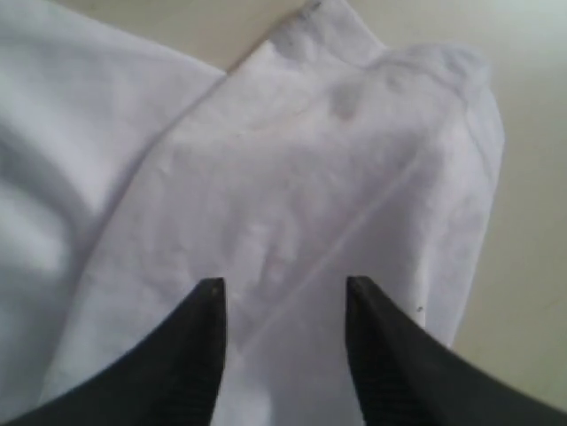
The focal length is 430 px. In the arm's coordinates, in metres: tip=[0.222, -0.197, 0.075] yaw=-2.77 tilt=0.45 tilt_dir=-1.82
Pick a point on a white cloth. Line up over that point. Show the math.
White cloth: at (341, 159)
Going straight down, the gripper lands at: (236, 262)
Gap right in the picture ≈ 0.052 m
Gap up in the picture ≈ 0.049 m
Picture right, in the arm's axes = (cos(yaw), sin(yaw)) = (cos(-2.77), sin(-2.77)) = (-0.932, -0.363)
Picture up, in the arm's axes = (-sin(yaw), cos(yaw)) = (0.363, -0.932)
Move = gap right × picture right + gap up × picture up = 0.052 × (-0.932, -0.363) + 0.049 × (0.363, -0.932) = (-0.031, -0.065) m
Target = tip + move = (0.222, -0.197) + (-0.031, -0.065) = (0.191, -0.262) m
Length of the move = √((-0.031)² + (-0.065)²) = 0.072 m
Lined up before moving (within 0.02 m)? 0.072 ≥ 0.02, so no
